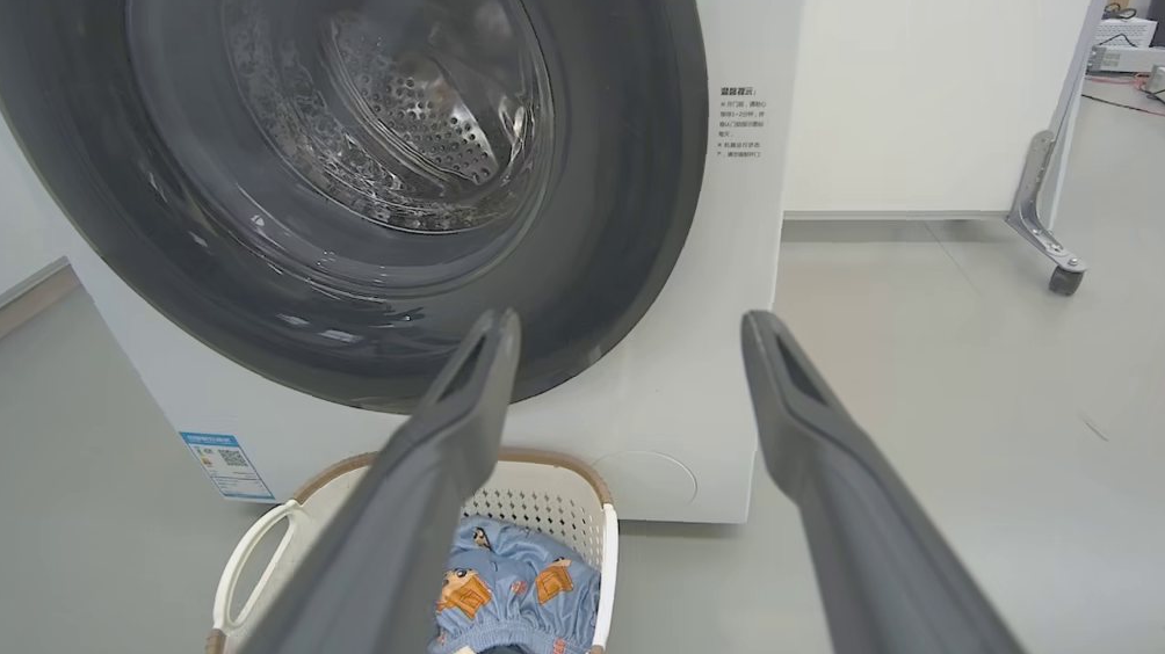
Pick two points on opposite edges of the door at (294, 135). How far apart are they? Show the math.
Real size ≈ 38.9 cm
Edge pixels: (15, 135), (707, 135)
Apparent size = 707 − 15 = 692 px
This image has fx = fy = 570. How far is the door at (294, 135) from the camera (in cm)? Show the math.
Distance from the camera = focal length × real size ÷ apparent size = 570 × 38.9 ÷ 692 = 32.0 cm
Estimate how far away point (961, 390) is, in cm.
79.1
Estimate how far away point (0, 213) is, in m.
0.856
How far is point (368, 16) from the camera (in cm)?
36.3
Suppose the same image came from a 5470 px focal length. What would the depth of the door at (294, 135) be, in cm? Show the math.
Distance from the camera = focal length × real size ÷ apparent size = 5470 × 38.9 ÷ 692 = 307.5 cm
